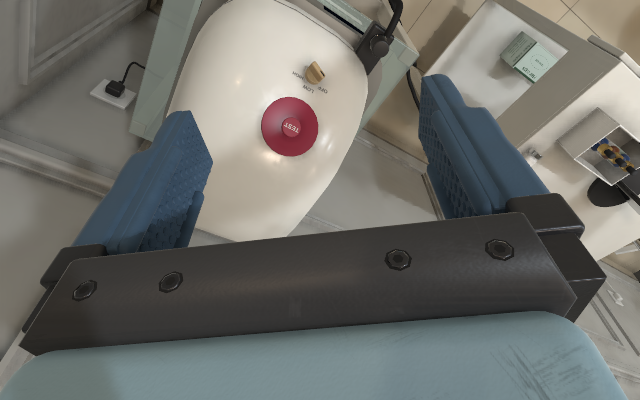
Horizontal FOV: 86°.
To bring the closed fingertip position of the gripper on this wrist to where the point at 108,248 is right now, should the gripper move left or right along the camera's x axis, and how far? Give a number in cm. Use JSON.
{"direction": "left", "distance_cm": 5.0}

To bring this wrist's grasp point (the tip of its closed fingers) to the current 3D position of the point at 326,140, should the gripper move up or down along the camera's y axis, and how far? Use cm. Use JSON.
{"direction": "up", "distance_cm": 6.3}

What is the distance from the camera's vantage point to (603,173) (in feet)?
2.70

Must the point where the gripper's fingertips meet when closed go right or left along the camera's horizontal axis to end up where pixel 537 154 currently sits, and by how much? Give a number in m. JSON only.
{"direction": "right", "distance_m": 0.506}

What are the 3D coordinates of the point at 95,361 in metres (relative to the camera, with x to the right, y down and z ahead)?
(-0.036, 0.026, 0.056)

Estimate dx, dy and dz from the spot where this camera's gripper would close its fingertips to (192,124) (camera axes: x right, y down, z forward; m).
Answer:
(-0.048, 0.002, -0.005)

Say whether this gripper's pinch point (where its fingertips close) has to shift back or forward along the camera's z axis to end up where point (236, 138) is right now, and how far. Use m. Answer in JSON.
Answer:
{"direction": "forward", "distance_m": 0.362}

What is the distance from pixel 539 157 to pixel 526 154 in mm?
28

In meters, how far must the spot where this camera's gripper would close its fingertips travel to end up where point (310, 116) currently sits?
0.40

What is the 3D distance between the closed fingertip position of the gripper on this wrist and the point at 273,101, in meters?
0.39

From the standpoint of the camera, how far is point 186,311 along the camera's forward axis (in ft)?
0.20

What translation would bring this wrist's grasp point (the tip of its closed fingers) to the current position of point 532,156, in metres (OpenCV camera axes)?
(0.501, -0.068, 0.653)

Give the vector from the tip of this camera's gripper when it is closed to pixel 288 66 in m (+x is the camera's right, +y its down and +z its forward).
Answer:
(-0.042, -0.167, 0.367)

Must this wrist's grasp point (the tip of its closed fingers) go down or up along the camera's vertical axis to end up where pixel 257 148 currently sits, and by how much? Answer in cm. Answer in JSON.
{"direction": "up", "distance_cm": 4.5}

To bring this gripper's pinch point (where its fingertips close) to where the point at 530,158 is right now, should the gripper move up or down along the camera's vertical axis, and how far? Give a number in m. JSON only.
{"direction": "up", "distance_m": 0.063}

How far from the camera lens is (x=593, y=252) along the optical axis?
1.09 meters

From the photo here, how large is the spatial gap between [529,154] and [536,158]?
0.02 m

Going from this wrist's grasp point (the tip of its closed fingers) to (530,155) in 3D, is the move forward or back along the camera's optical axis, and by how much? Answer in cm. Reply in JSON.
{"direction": "forward", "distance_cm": 65.4}

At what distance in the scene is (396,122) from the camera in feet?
5.66

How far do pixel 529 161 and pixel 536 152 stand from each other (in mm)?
25
